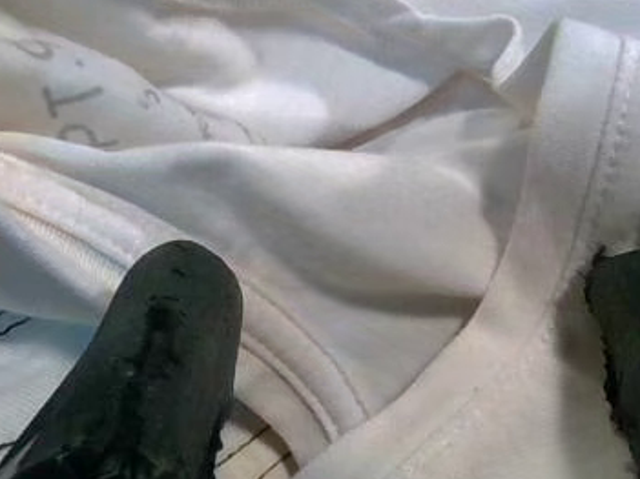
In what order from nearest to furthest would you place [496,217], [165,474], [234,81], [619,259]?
[165,474] < [619,259] < [496,217] < [234,81]

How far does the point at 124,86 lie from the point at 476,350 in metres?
0.086

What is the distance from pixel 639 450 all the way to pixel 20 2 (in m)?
0.123

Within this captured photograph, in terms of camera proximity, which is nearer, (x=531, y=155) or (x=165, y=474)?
(x=165, y=474)

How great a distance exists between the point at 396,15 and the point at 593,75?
0.144 ft

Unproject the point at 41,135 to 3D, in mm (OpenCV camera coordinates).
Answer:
(-46, -17, 124)

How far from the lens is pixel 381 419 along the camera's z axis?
0.105 meters

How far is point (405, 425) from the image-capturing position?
0.102 m

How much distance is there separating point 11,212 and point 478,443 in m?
0.076

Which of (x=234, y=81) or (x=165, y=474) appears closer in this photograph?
(x=165, y=474)

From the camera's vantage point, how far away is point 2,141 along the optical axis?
11.8 centimetres

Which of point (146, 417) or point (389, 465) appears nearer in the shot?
point (146, 417)

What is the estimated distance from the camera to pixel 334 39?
5.91 inches

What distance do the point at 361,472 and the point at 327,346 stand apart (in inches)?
0.96

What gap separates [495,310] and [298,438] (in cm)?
3.5

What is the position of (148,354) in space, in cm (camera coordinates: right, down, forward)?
(-1.7, 1.1, 7.4)

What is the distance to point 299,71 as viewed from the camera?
0.155 meters

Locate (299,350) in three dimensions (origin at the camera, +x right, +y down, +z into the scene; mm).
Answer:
(-3, 17, 115)

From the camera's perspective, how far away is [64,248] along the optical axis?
11.2 centimetres

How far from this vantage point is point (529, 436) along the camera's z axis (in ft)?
0.320

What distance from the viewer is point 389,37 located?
0.142 meters

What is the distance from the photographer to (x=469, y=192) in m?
0.125

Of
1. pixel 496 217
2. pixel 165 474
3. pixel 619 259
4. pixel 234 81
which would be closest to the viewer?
pixel 165 474
